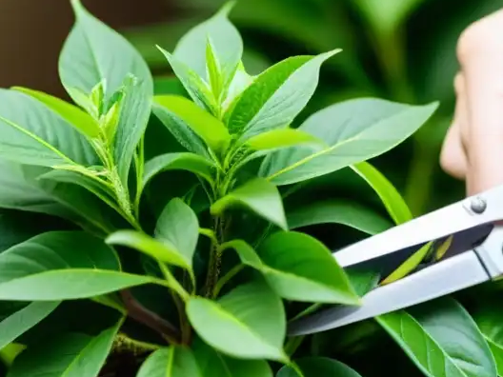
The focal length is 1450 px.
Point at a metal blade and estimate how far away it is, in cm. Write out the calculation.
Position in the image: (399, 293)
Endpoints: (287, 332), (481, 267)
Size in the image = √((481 − 287)² + (332 − 267)²) = 205 px
True size ≈ 6.8 cm
Depth = focal length × true size ÷ size in the image = 1450 × 6.8 ÷ 205 = 48.1 cm
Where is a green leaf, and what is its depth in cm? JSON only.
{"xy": [50, 272], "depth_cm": 43.9}
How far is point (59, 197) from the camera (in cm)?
48.5
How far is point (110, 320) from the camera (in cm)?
49.8
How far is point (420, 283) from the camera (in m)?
0.48
